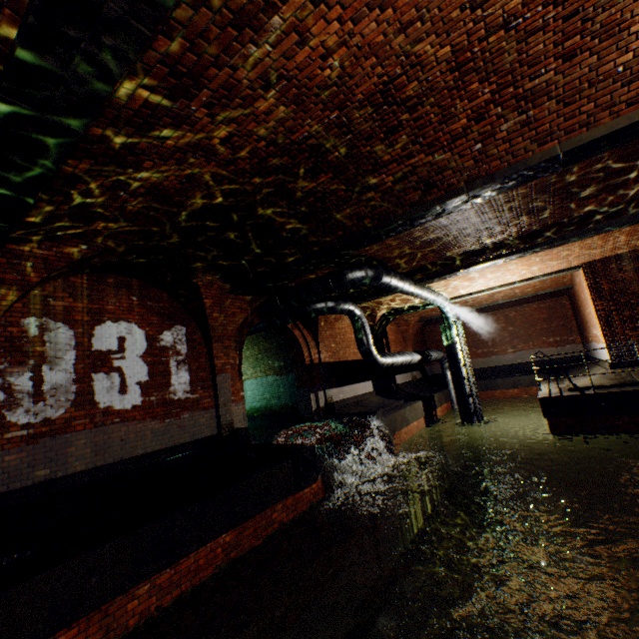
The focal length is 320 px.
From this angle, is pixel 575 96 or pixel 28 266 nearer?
pixel 575 96

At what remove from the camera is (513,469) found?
59.4 feet

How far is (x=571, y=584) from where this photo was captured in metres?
8.93

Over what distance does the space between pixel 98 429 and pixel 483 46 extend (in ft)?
28.0

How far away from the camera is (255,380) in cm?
1491

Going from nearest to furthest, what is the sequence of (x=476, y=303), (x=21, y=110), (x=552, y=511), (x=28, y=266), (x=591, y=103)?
(x=21, y=110), (x=591, y=103), (x=28, y=266), (x=552, y=511), (x=476, y=303)

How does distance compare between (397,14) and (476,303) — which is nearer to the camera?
(397,14)

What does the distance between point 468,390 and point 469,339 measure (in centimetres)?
1038

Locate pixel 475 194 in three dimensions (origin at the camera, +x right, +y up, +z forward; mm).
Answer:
(2581, 2070, 5277)

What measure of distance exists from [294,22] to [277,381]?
1271cm

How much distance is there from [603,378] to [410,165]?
1131cm

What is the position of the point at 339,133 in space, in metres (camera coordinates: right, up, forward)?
(0.27, 2.41, 4.14)

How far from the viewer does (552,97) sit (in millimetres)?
3895

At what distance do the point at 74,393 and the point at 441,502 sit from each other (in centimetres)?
1406

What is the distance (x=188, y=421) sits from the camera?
7.99 m

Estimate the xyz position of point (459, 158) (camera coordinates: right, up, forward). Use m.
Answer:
(2.07, 2.38, 4.72)

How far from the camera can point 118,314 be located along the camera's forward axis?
7242 millimetres

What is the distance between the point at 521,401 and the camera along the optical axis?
19375 mm

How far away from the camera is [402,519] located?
11039 millimetres

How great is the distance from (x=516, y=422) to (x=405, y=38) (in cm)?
2180

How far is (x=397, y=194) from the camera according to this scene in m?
5.39

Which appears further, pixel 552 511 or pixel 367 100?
pixel 552 511

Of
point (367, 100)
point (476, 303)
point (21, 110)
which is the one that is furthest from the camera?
point (476, 303)
